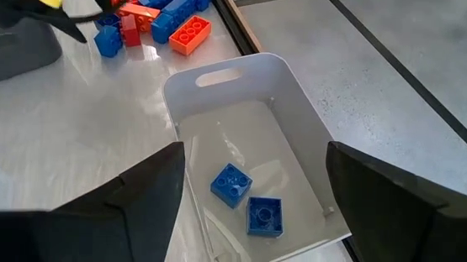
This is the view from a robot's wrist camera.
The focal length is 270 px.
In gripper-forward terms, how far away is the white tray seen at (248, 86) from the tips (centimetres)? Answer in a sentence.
The axial distance from the jaws to the white tray seen at (248, 86) is 22.3 cm.

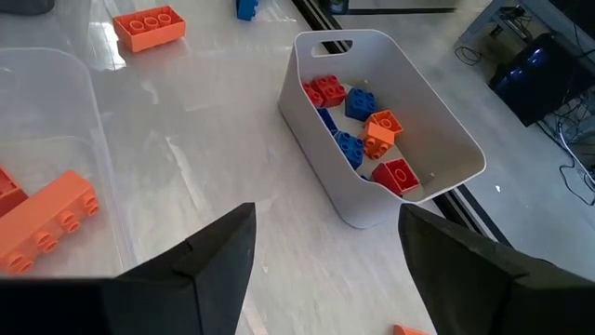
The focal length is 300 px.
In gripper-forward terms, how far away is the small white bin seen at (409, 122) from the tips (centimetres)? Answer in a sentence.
The axial distance from the jaws to the small white bin seen at (409, 122) is 25.3 cm.

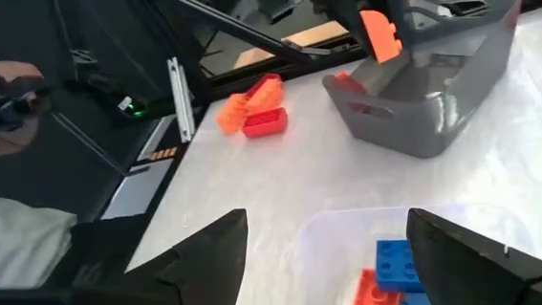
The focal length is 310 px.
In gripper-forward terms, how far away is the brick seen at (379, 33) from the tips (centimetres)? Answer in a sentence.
The axial distance from the jaws to the brick seen at (379, 33) is 20.8 cm.

